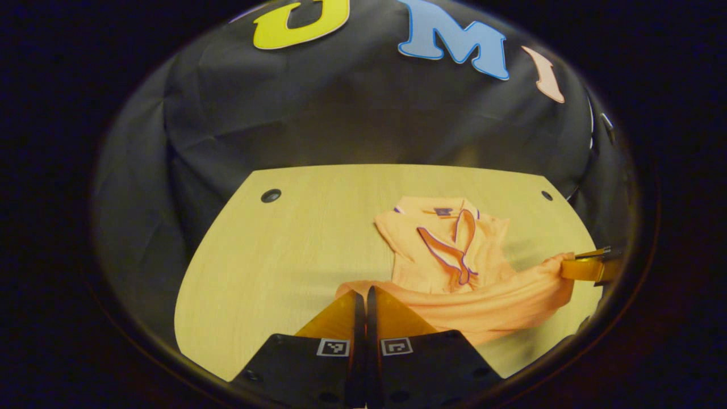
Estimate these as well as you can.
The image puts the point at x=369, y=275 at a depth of 0.255 meters.
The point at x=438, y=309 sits 0.185 meters from the camera.
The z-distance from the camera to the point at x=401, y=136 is 0.477 meters.
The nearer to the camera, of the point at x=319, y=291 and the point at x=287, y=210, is the point at x=319, y=291.
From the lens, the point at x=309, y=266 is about 0.268 meters away.
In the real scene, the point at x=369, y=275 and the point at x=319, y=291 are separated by 0.079 meters, point to point.
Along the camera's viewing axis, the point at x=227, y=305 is 0.192 meters out.
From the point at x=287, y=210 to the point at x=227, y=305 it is 0.260 meters.
